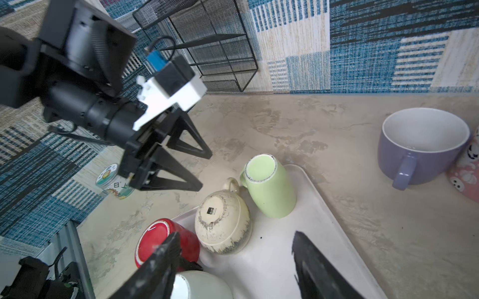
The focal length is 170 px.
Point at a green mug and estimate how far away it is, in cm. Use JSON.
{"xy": [263, 177], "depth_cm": 27.1}
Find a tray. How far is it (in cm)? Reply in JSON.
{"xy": [258, 272], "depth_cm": 28.1}
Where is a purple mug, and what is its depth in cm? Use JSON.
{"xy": [424, 135], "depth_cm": 29.0}
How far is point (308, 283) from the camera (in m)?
0.079
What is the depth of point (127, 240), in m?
0.442
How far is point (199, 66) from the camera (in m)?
0.761
